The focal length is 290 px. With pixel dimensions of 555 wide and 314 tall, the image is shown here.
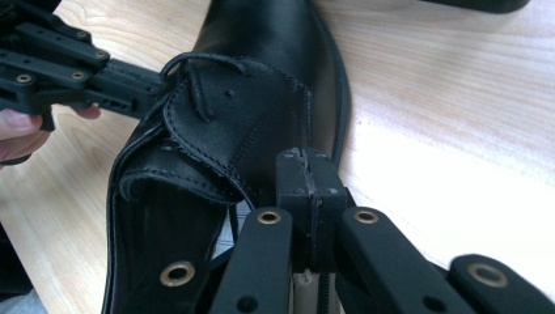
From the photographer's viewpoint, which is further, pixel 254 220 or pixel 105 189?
pixel 105 189

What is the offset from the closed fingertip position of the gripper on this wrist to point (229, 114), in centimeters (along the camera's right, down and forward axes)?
(-2.9, -2.5, 1.0)

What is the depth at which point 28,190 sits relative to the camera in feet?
1.000

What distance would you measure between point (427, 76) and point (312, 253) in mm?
146

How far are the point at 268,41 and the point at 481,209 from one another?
148 mm

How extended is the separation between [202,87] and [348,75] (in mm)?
110

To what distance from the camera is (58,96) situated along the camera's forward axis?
151 mm

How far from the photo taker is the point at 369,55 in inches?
7.67

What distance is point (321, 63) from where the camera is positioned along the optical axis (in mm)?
183

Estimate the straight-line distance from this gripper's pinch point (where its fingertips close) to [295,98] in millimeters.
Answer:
57

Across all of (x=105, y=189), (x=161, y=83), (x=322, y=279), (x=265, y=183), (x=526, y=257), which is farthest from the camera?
(x=105, y=189)

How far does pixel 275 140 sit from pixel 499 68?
5.44 inches

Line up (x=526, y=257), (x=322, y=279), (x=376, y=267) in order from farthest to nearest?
(x=526, y=257) → (x=322, y=279) → (x=376, y=267)

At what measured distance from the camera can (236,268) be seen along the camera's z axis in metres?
0.055

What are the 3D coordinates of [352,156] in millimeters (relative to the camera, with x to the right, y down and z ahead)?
(47, 0, 178)

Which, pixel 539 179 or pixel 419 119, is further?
pixel 419 119

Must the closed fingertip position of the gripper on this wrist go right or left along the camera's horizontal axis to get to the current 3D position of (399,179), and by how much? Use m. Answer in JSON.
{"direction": "right", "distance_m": 0.062}

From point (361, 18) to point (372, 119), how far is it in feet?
0.267

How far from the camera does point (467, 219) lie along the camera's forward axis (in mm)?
145

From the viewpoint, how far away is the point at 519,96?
0.501 feet

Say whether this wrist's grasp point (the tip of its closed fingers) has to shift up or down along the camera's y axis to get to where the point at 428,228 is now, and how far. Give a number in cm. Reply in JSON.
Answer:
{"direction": "down", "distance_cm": 3.2}

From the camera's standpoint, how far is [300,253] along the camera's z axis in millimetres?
82

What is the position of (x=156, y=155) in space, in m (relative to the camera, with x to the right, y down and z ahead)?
(-0.044, -0.001, 0.104)

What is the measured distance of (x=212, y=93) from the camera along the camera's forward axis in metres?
0.129

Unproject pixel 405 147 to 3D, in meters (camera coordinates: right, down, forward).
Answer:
(0.076, -0.006, 0.168)

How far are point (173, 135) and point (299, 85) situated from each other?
83 millimetres
